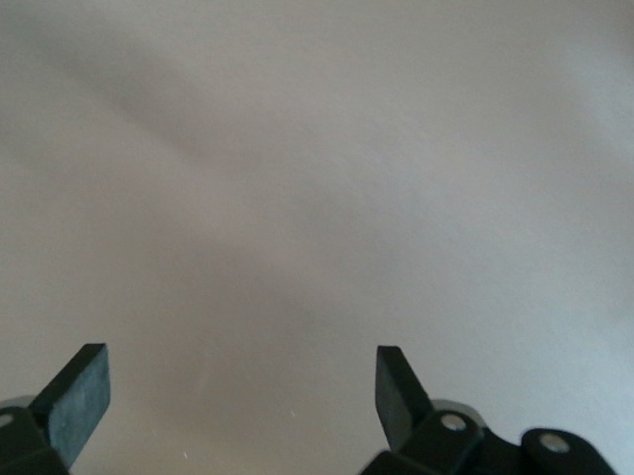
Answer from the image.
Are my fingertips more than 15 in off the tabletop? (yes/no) no
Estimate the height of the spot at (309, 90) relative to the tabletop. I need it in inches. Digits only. 0.0
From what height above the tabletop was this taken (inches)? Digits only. 11.3
